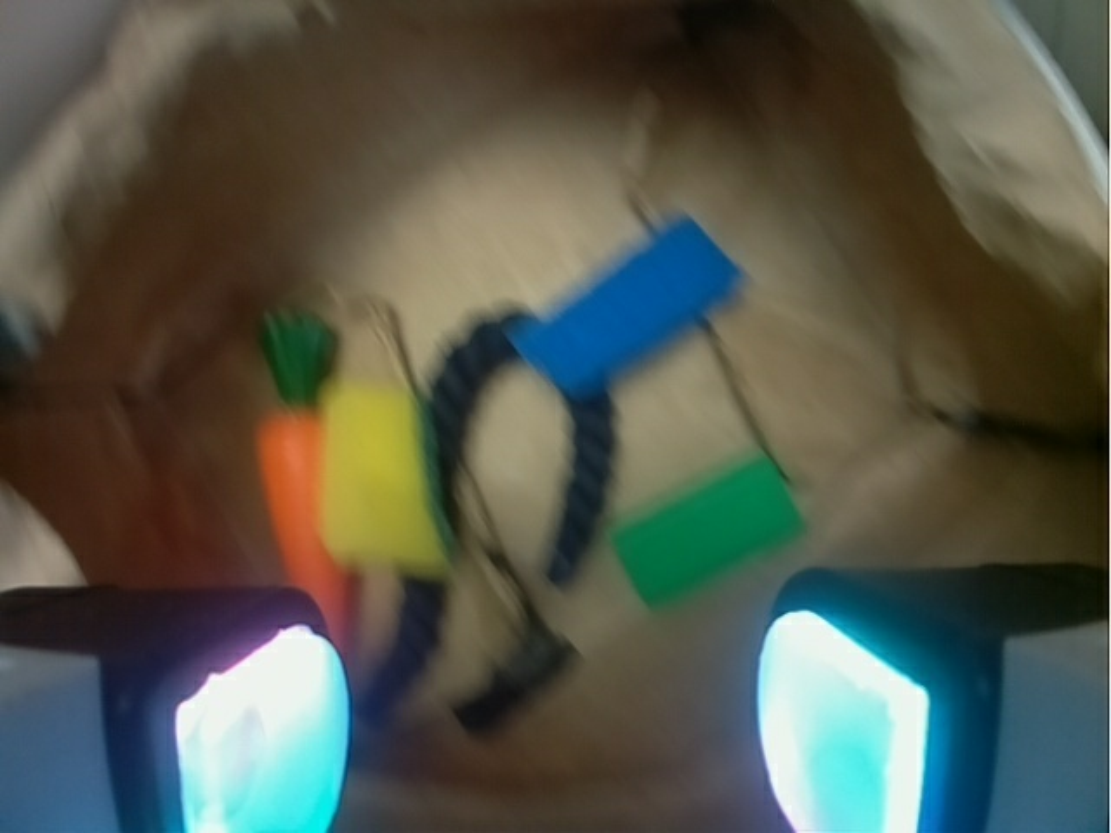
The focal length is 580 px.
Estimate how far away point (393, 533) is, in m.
0.162
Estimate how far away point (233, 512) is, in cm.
21.3
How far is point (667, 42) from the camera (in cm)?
18.9
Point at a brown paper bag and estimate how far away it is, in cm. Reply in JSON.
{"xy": [816, 209], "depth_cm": 19.4}
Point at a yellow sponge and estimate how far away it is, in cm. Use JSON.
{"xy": [381, 479], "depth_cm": 16.5}
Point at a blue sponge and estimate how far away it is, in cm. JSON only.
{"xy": [624, 309], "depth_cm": 17.3}
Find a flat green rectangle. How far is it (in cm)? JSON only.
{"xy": [707, 530], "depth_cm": 19.5}
